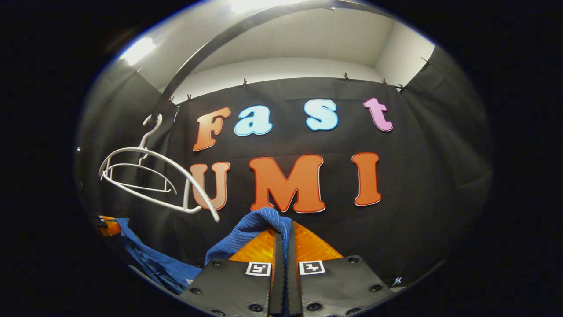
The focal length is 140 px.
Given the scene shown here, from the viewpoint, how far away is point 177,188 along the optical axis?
76.3cm

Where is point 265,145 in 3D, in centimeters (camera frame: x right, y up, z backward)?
(-9.2, 10.1, -76.1)

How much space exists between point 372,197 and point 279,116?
0.73 meters

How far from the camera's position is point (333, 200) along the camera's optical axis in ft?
1.99

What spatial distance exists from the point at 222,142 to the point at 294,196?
1.832 ft

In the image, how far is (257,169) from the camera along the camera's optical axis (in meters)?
0.72

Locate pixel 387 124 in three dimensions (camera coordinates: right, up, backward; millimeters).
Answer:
(652, 262, -672)

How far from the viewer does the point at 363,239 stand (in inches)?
20.14

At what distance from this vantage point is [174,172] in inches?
31.21

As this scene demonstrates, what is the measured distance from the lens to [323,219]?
58.9cm

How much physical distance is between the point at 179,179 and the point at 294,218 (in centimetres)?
80.3

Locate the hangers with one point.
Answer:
[149,176]

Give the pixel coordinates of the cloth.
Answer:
(149, 262)

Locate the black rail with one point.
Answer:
(210, 44)

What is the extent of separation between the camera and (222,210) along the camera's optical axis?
2.262 feet

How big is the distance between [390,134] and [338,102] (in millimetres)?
399

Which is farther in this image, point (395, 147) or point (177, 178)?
point (177, 178)

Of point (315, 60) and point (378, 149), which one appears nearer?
point (378, 149)

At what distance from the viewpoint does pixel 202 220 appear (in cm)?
69.2
